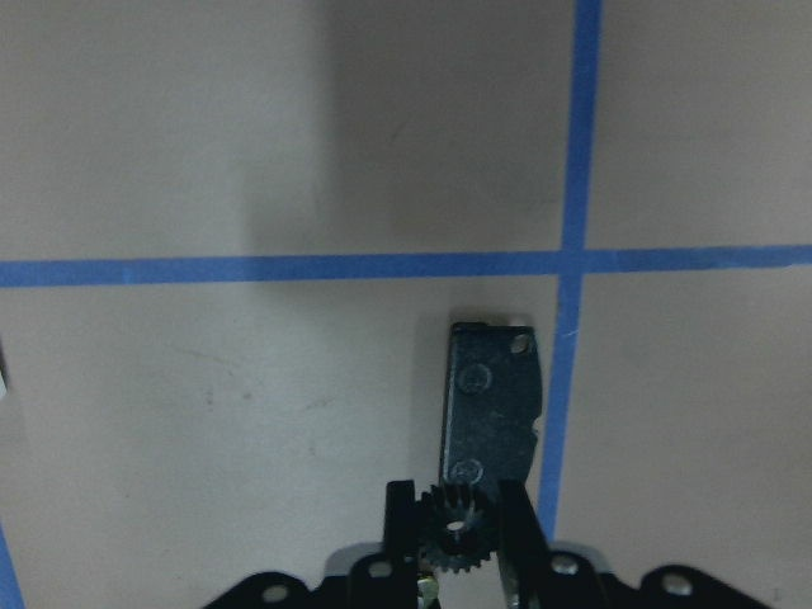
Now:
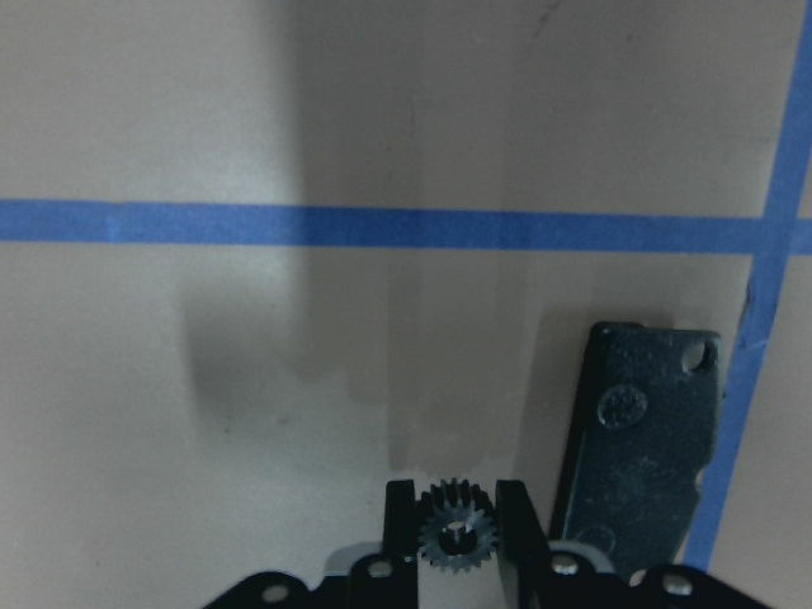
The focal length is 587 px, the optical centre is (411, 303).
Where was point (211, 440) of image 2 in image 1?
[199, 410]
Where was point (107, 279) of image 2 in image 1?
[125, 308]
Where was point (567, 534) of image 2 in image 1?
[447, 468]
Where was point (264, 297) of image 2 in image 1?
[229, 315]
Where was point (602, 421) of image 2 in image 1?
[462, 389]
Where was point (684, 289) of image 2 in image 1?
[513, 299]
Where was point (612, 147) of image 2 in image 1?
[452, 210]
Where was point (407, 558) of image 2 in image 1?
on the gripper
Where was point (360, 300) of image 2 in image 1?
[293, 314]
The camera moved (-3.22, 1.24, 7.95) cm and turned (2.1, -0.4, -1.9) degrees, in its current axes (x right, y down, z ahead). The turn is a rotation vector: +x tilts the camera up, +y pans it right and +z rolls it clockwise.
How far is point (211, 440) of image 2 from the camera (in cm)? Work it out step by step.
Same point in image 1: (199, 410)
Lens distortion: small
Corrected for the turn = (199, 410) rotated by (-2.1, 0.4, 1.9) degrees = (198, 425)
Shift in y = 425 - 440 = -15 px
Pixels from centre = 425 - 303 = 122 px
Depth = (focal length * move down - pixels from centre * move ahead) / shift = (587 * 1.24 - 122 * 7.95) / (-15) = (727.88 - 969.9) / (-15) = -242.02 / (-15) = 16.1 cm
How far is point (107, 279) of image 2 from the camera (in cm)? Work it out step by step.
Same point in image 1: (125, 308)
Lens distortion: small
Corrected for the turn = (125, 308) rotated by (-2.1, 0.4, 1.9) degrees = (129, 320)
Shift in y = 320 - 279 = 41 px
Pixels from centre = 320 - 303 = 17 px
Depth = (focal length * move down - pixels from centre * move ahead) / shift = (587 * 1.24 - 17 * 7.95) / 41 = (727.88 - 135.15) / 41 = 592.73 / 41 = 14.5 cm
